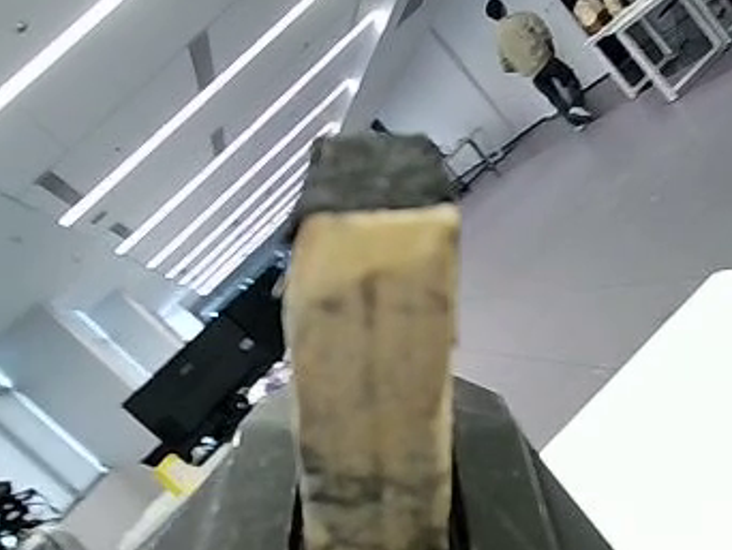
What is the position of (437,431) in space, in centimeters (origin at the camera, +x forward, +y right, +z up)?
(5.6, 0.6, -1.4)

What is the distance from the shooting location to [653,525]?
1.553 ft

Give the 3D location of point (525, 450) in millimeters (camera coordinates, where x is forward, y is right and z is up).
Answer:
(69, 18, -19)

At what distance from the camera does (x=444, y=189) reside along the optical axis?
5.7cm

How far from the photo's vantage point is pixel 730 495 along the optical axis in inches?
17.34

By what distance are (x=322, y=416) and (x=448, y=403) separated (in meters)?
0.011

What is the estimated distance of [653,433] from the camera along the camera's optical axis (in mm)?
570

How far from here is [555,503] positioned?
2.49 inches

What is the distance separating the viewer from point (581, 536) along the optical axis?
60mm

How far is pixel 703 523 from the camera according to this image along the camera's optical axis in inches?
17.25

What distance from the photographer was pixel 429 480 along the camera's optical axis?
0.057 meters

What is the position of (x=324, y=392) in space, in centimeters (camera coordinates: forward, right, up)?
(5.5, -0.4, -1.0)

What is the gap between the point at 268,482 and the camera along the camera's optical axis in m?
0.066
